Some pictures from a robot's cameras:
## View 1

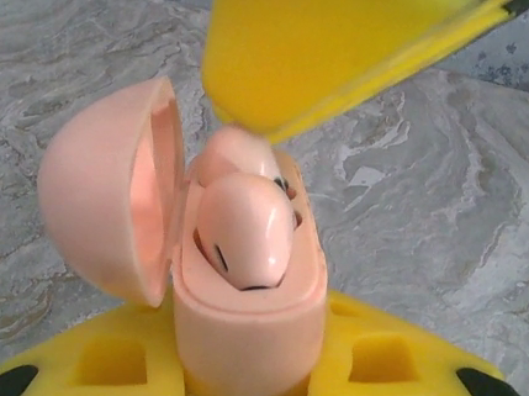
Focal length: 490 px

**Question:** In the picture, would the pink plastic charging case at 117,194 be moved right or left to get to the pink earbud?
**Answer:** Right.

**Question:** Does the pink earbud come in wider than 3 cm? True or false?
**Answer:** False.

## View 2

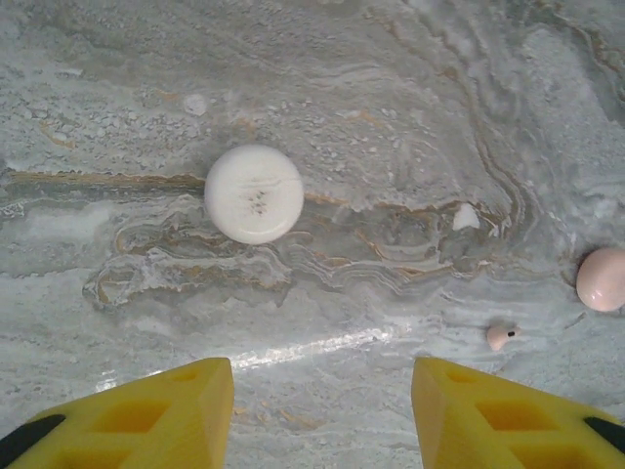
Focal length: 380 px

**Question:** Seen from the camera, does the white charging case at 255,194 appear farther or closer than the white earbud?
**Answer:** Closer.

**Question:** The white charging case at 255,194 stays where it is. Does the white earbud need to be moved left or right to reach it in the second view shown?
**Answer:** Left.

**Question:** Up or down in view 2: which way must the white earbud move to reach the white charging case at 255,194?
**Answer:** Up.

